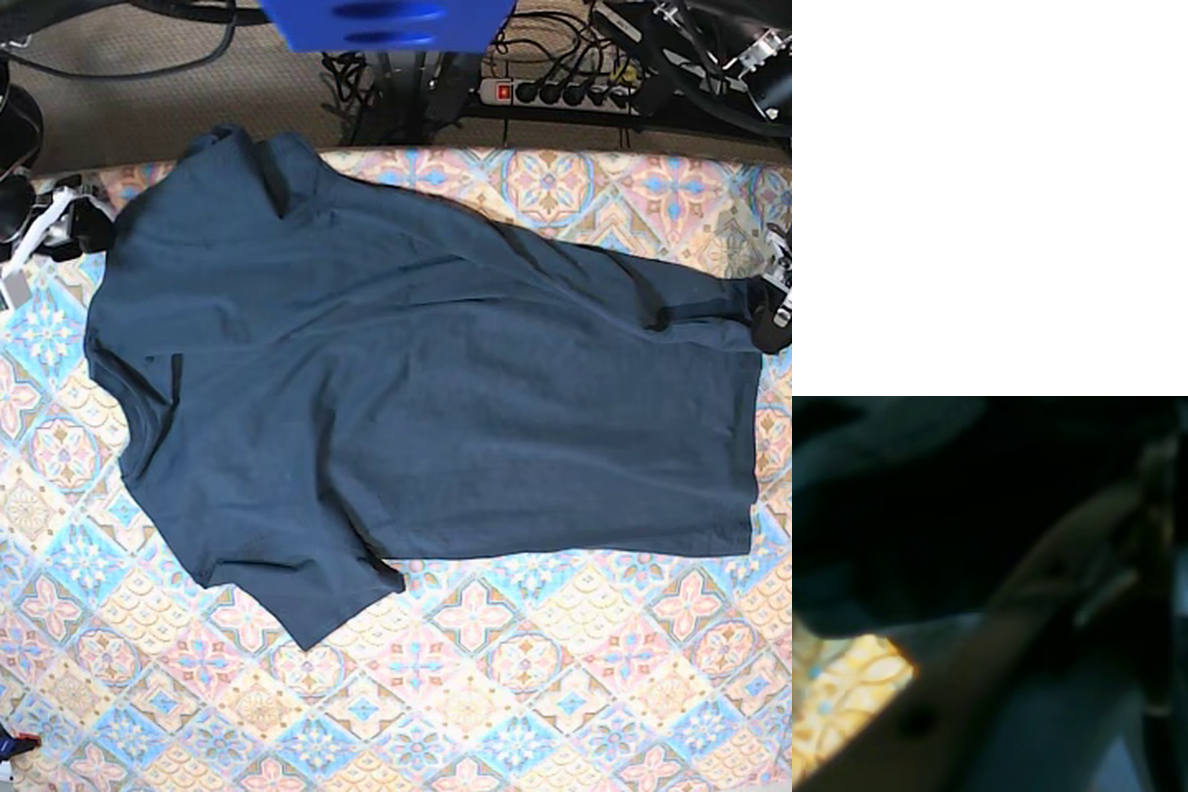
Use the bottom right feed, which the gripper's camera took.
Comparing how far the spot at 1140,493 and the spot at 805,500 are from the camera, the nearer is the spot at 1140,493.
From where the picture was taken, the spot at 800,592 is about 7in away.
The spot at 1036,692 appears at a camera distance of 3in.
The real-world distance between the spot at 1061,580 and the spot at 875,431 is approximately 3in.
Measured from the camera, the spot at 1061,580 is 3in away.
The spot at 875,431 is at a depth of 6in.
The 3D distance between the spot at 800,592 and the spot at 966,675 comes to 4in.
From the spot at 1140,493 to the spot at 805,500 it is 3in.
